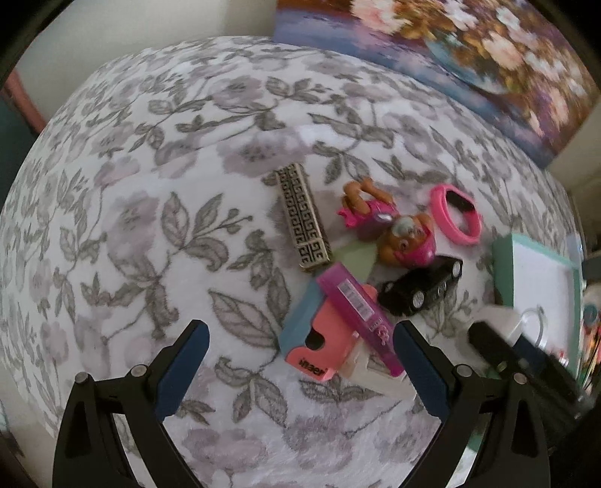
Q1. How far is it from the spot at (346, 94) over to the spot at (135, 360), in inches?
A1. 13.3 in

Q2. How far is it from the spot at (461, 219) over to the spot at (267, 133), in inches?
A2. 8.1 in

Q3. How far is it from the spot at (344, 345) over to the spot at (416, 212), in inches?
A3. 5.1 in

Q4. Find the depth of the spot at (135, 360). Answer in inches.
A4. 5.3 in

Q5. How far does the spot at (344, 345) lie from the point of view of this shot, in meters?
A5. 0.131 m

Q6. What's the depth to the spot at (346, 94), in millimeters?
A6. 217 mm

